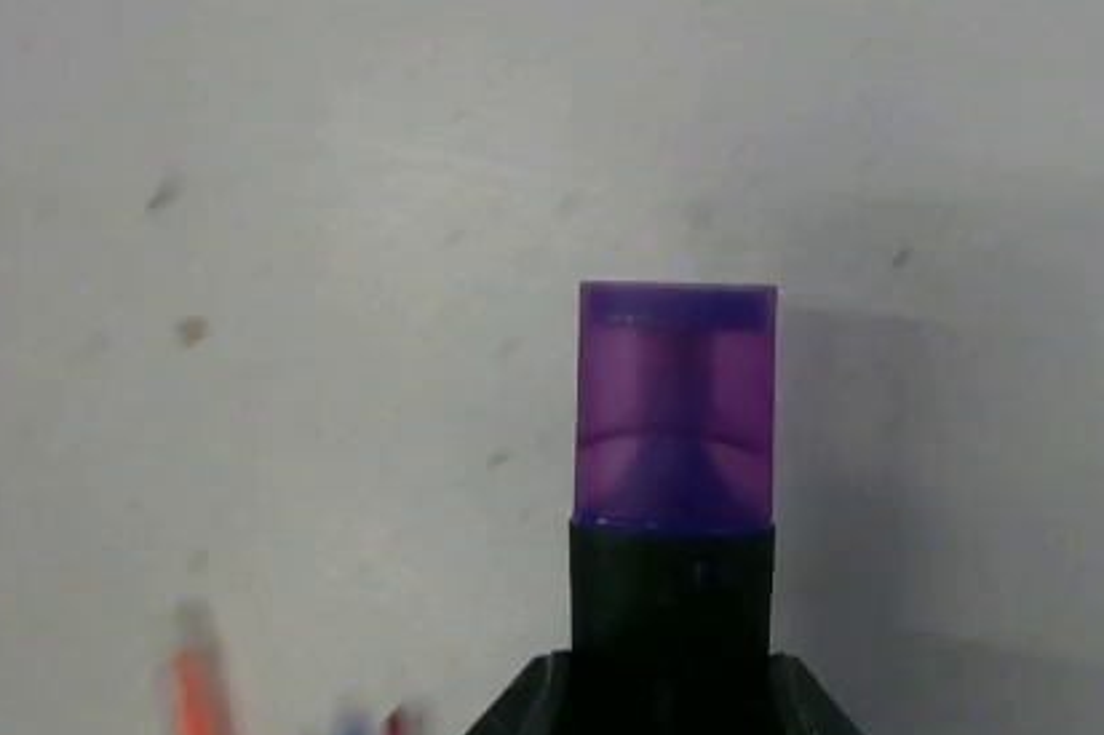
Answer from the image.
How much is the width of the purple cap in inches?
1.0 inches
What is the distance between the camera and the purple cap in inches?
5.1 inches
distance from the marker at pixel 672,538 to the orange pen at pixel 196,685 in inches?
5.3 inches
